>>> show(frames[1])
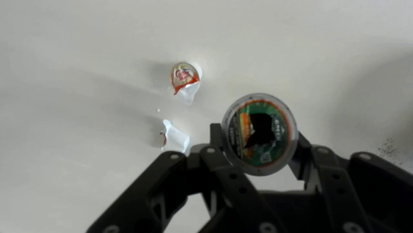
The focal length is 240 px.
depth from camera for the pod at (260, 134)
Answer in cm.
Looks like 14.5 centimetres.

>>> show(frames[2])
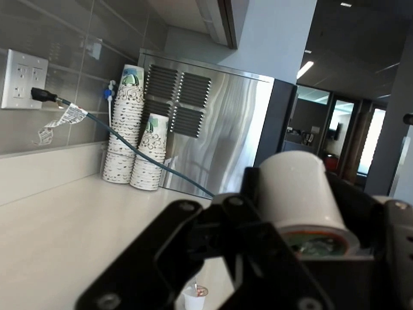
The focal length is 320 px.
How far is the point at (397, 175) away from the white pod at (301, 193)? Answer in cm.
Roughly 260.4 centimetres in a straight line.

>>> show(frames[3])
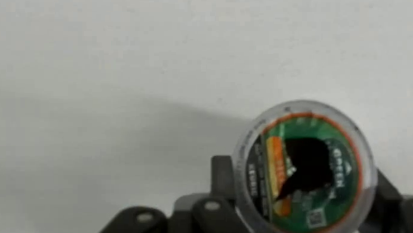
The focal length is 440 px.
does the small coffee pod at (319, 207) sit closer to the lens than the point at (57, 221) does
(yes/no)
Yes

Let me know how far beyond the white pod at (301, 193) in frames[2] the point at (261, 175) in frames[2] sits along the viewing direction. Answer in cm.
About 2.3 centimetres further away.

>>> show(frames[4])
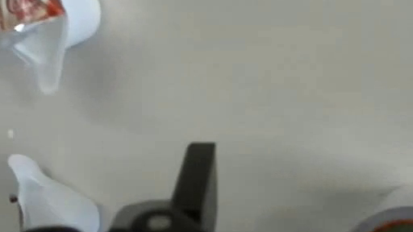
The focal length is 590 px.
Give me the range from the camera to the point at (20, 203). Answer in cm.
Looks like 26.2 centimetres.

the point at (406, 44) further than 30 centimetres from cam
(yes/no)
No

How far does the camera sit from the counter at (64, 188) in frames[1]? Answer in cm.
Somewhere near 40.2 centimetres.

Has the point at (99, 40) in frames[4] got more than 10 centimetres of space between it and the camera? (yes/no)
Yes

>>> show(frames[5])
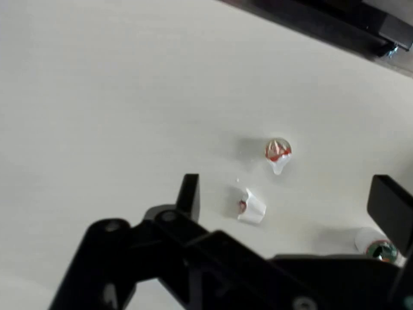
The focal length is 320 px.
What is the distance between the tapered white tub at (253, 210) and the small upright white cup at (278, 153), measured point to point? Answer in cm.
About 8.6 centimetres, straight-line.

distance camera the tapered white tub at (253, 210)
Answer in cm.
Looks like 41.7 centimetres.

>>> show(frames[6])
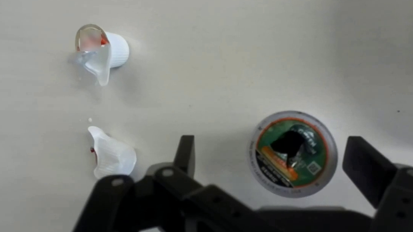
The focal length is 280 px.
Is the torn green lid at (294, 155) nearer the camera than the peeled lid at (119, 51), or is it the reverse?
The torn green lid is in front.

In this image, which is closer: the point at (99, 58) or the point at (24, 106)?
The point at (99, 58), it seems.

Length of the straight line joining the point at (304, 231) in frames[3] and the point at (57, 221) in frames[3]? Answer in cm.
Approximately 14.8 centimetres.

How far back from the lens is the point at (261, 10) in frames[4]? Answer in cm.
22.2 centimetres from the camera.

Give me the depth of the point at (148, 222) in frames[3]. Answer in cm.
Close to 11.4 centimetres.

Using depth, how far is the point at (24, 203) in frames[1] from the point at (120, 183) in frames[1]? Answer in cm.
About 21.7 centimetres apart.

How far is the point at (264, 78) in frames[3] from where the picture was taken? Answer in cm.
19.6 centimetres or so.

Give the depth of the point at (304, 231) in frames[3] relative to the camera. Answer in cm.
Close to 14.2 centimetres.

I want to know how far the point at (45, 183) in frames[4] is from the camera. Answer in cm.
26.2 centimetres, roughly.

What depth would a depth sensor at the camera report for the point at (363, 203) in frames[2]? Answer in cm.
About 12.7 centimetres.

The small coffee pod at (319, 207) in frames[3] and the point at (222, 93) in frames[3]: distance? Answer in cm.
Straight line: 7.8 centimetres.

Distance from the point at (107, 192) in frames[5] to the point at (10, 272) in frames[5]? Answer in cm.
Estimated: 20.4 centimetres.

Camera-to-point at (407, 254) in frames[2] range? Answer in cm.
It's roughly 8.4 centimetres from the lens.

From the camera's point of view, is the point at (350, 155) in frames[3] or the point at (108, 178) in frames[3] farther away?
the point at (108, 178) in frames[3]

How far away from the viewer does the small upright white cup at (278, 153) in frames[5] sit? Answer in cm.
Estimated at 38.7 centimetres.

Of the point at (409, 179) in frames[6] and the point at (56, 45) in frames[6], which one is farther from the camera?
The point at (56, 45) in frames[6] lies farther out.

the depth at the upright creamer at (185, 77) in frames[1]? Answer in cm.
About 25.4 centimetres.

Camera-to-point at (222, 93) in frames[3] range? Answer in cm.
About 20.1 centimetres.

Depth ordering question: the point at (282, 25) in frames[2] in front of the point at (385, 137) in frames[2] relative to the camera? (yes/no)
Yes

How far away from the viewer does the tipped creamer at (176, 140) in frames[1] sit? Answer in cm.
About 30.0 centimetres.

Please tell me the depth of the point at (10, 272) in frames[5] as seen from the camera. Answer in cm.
Maybe 49.5 centimetres.

